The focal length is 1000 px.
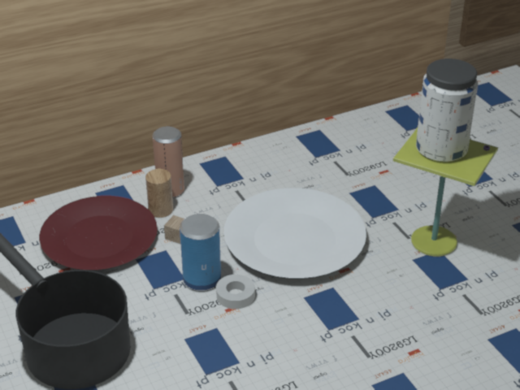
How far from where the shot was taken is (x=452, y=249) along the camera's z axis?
1.771 m

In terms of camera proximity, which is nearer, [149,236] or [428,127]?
[428,127]

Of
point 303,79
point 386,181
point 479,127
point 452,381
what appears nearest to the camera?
point 452,381

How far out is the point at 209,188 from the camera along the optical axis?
1.928m

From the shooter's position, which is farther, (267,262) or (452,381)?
(267,262)

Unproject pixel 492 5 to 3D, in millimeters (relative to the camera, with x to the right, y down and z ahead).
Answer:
(866, -706, 3706)

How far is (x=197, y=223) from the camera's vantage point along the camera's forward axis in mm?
1647

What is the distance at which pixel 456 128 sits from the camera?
161.0 centimetres

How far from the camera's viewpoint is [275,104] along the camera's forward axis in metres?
2.418

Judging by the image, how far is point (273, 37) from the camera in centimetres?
230.4

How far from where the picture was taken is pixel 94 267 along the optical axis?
171.9 centimetres

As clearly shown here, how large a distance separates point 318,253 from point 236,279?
0.169 meters

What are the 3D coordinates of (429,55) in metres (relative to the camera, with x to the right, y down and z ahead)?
(0.435, -0.358, 2.561)

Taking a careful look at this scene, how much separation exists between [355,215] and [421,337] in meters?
0.303

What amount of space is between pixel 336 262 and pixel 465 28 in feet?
7.269

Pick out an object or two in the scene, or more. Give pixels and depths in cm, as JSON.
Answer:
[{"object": "cylinder", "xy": [159, 192], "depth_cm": 181.8}, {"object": "can", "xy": [170, 156], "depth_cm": 183.9}]

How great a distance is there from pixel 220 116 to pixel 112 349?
0.958 m

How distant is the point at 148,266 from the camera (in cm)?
174.6
